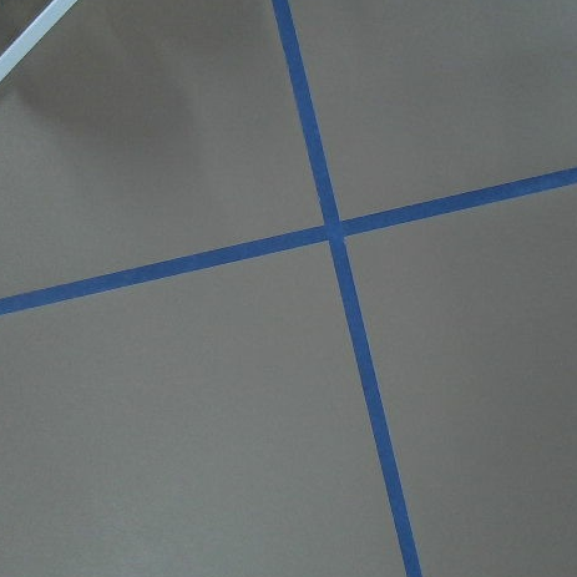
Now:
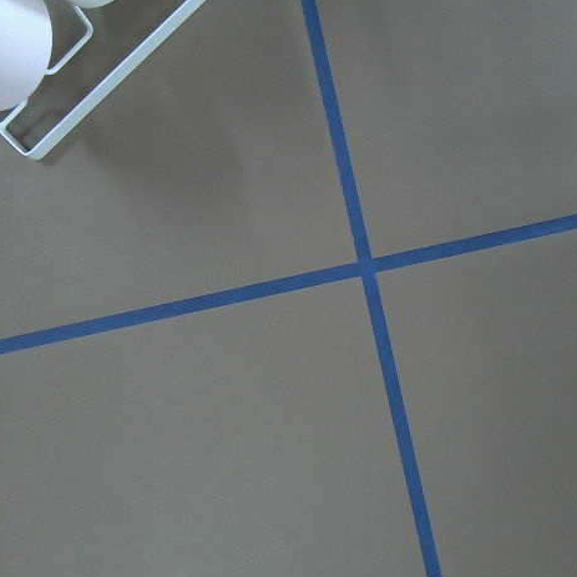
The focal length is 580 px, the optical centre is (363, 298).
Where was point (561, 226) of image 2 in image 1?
[546, 183]
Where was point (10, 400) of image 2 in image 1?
out of view
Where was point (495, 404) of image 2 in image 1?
[473, 376]
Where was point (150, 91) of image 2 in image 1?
[88, 34]
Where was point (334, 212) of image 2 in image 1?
[298, 170]
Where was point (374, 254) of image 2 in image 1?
[342, 216]
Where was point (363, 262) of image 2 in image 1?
[330, 225]
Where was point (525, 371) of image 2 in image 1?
[505, 341]
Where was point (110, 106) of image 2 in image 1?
[44, 52]
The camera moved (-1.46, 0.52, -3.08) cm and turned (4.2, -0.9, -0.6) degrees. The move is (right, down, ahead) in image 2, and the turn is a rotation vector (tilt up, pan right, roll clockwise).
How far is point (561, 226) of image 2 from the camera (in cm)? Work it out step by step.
Match in image 1: (546, 183)
Lens distortion: small
Without the rotation = (546, 183) rotated by (-4.2, 0.9, 0.6) degrees = (555, 228)
Disparity in x = 555 - 561 = -6 px, too small to triangulate
Depth: about 39.8 cm
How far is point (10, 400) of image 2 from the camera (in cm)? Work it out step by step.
Match in image 1: out of view, so can't triangulate
Depth: about 39.2 cm
